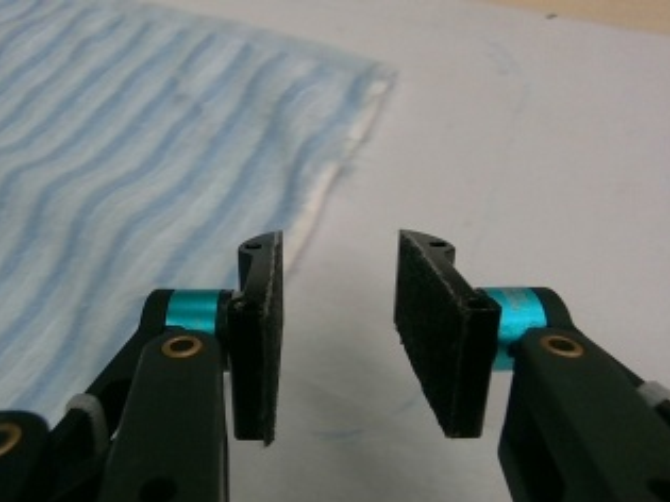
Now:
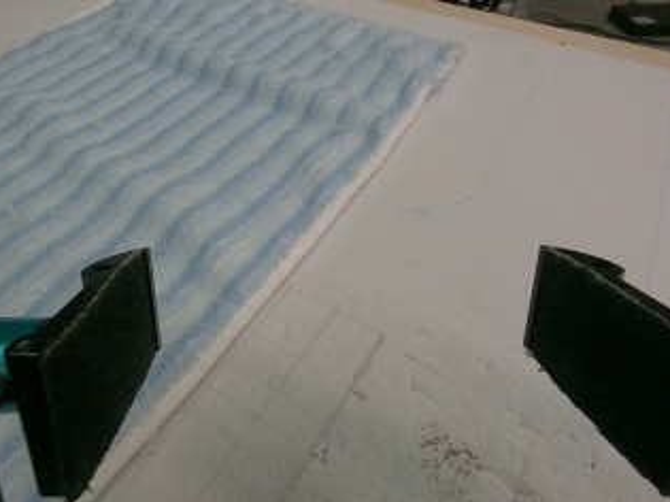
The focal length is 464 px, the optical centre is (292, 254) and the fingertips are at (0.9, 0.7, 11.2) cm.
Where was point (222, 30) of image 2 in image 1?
[28, 76]
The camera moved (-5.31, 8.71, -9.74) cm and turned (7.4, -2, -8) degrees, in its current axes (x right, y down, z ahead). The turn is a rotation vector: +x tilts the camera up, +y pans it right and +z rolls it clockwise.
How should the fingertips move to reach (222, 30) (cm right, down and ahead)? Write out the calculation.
Match in image 1: (28, 76)
Lens distortion: small
With the camera's turn undone = (28, 76) rotated by (-7.4, 2, 8) degrees = (81, 113)
Disparity in x = 81 - 222 = -141 px
Pixels from centre = 81 - 292 = -211 px
Depth = (focal length · move right - pixels from centre · move ahead) / disparity = (464 · (-5.31) - (-211) · (-9.74)) / (-141) = (-2463.84 - 2055.14) / (-141) = -4518.98 / (-141) = 32.0 cm
Right of the camera = (x - centre x) · depth / focal length = (222 - 292) · 32.0 / 464 = -4.8 cm
Down from the camera = (y - centre y) · depth / focal length = (30 - 254) · 32.0 / 464 = -15.4 cm
Offset = (right, down, depth) - fingertips = (-4.8, -15.4, 32.0) - (0.9, 0.7, 11.2) = (-5.7, -16.1, 20.8) cm
Is that point where the fingertips would close? no
